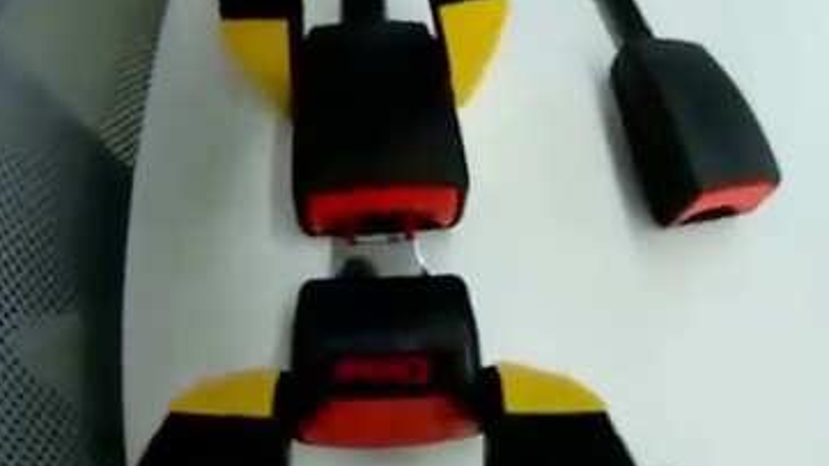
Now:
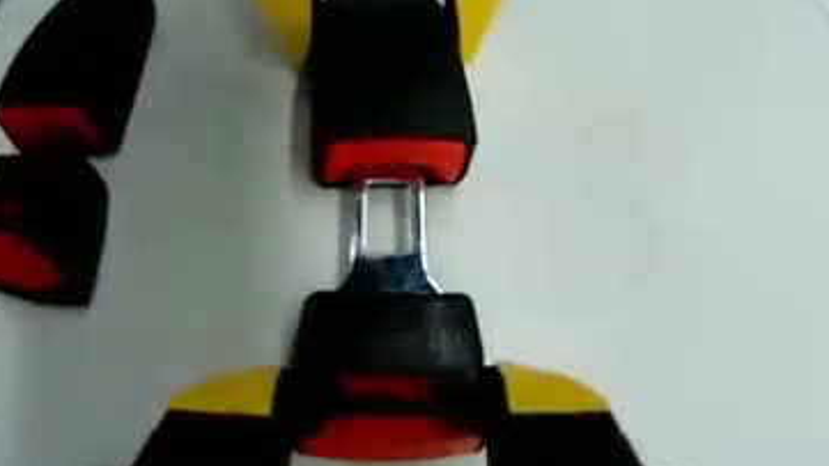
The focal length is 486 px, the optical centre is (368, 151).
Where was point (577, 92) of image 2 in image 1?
[784, 130]
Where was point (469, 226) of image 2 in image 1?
[750, 255]
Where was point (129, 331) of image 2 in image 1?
hidden
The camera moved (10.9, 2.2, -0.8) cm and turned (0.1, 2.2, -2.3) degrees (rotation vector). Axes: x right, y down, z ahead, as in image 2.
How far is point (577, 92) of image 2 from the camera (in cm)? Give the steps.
In image 1: (784, 130)
Lens distortion: too large to triangulate
Estimated depth ≈ 18.8 cm
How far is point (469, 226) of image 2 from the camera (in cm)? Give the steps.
In image 1: (750, 255)
Lens distortion: too large to triangulate
Estimated depth ≈ 15.8 cm
